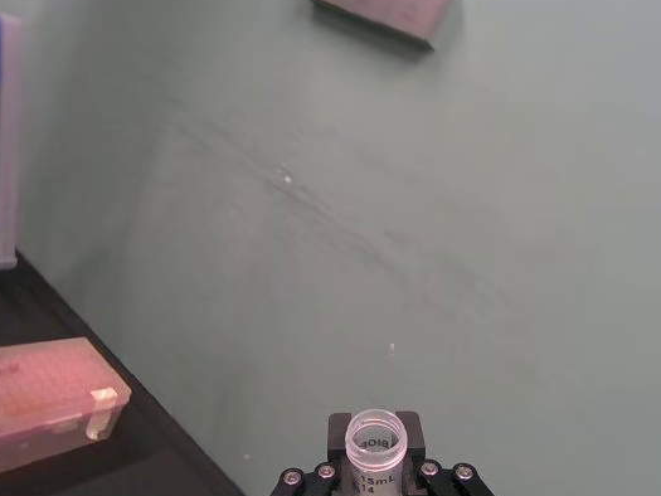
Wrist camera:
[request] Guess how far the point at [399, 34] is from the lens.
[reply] 29.7 inches.
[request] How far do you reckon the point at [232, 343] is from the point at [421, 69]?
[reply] 22.9 inches.
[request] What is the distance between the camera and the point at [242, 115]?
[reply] 36.5 inches.
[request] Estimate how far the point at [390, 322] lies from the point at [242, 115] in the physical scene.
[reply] 18.6 inches.
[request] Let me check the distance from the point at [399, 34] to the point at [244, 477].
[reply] 32.2 inches.
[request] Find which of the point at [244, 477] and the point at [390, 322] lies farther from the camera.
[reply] The point at [244, 477].
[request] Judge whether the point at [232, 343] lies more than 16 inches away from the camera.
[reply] Yes.
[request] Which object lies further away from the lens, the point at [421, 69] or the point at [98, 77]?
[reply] The point at [98, 77].
